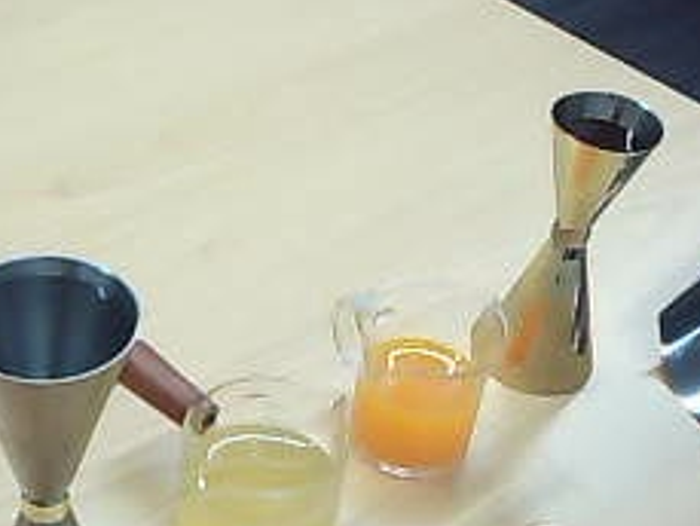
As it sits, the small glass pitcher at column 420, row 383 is 4.8 cm tall.
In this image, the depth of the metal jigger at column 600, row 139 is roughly 53.5 cm.
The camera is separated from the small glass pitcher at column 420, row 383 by 54.0 cm.
